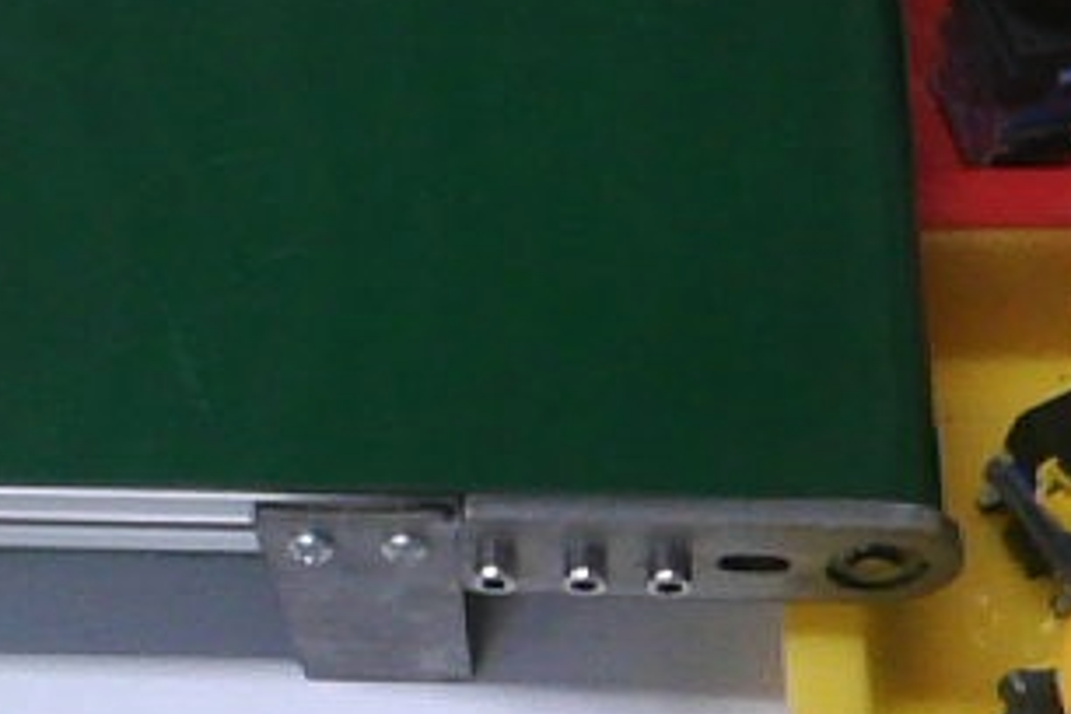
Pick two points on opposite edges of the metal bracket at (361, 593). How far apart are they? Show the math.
True span ≈ 3.2 cm
Edges: (278, 593), (460, 593)
Apparent span = 460 - 278 = 182 px
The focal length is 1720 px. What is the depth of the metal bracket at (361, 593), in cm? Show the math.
Distance from the camera = focal length · true span / apparent span = 1720 · 3.2 / 182 = 30.2 cm
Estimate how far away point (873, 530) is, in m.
0.272
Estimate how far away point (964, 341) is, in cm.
36.2
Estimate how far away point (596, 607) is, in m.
0.347
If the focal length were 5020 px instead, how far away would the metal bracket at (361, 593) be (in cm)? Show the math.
Distance from the camera = focal length · true span / apparent span = 5020 · 3.2 / 182 = 88.3 cm
